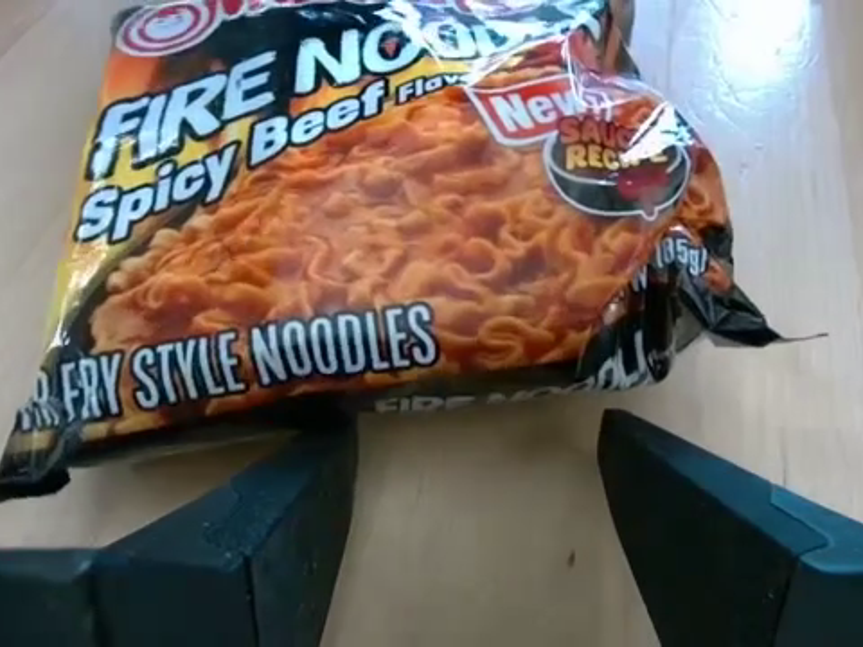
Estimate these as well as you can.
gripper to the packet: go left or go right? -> Left
